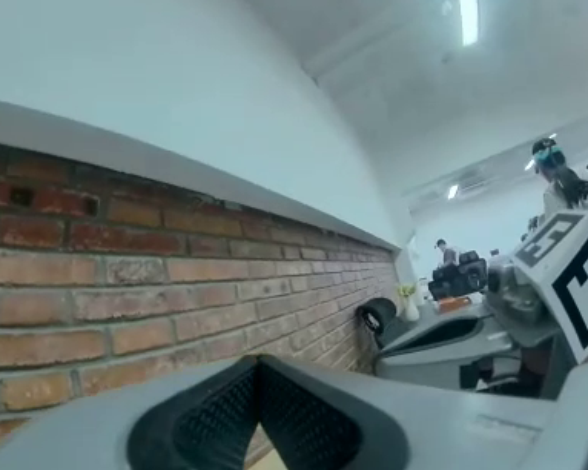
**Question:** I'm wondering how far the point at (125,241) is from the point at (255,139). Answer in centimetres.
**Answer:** 40.7 cm

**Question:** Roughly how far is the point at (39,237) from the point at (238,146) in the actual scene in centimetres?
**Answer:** 42.8 cm

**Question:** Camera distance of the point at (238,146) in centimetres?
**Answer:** 50.0 cm

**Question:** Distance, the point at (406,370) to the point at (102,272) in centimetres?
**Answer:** 42.0 cm

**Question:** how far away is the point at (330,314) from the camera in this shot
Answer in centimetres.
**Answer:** 93.3 cm

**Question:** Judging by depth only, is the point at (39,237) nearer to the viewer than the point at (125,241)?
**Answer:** yes

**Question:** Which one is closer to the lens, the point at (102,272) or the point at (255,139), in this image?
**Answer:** the point at (102,272)

